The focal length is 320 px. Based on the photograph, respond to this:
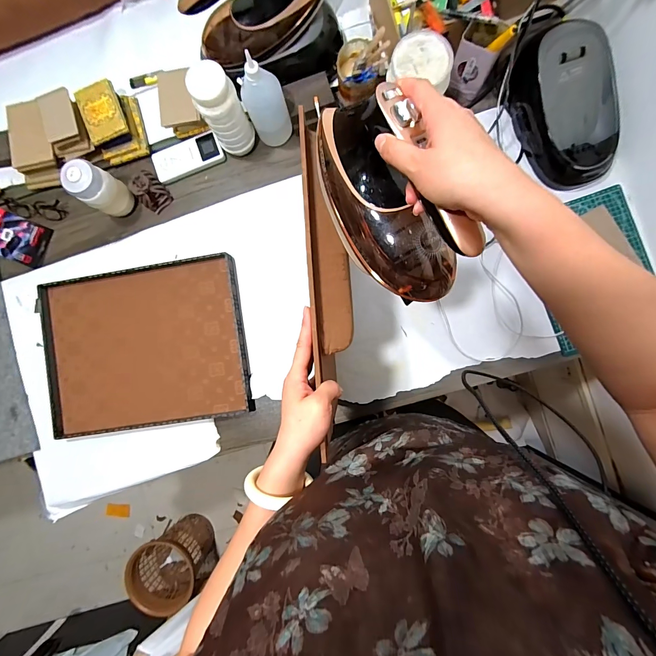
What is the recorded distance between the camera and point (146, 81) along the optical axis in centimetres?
73.0

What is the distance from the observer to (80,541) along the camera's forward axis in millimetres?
1513

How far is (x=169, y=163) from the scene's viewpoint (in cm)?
72.8

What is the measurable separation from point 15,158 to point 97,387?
54.6 centimetres

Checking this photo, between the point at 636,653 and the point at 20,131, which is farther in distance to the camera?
the point at 20,131

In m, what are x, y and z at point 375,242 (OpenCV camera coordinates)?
(0.053, -0.096, 0.357)

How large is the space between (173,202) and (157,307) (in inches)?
9.73

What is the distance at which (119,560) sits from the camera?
1.482m

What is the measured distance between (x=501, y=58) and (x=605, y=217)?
388 millimetres

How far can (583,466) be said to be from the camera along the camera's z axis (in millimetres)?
1125

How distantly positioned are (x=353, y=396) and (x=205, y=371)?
0.330 metres

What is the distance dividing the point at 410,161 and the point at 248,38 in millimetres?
624

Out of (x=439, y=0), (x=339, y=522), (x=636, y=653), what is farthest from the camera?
(x=439, y=0)

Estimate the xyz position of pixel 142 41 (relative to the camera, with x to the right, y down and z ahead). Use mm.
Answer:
(-439, -677, 757)

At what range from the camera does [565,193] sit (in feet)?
2.219

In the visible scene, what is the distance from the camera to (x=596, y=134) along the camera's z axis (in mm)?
638

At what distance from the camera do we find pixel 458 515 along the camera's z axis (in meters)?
0.210

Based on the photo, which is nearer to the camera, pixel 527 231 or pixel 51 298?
pixel 527 231

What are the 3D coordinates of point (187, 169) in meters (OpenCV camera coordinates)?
(-0.319, -0.360, 0.729)

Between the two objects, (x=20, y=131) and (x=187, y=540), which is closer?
(x=20, y=131)

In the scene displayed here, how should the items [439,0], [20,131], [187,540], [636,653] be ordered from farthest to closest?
[187,540], [20,131], [439,0], [636,653]

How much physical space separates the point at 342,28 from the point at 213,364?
0.800m

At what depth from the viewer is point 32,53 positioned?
2.535 ft
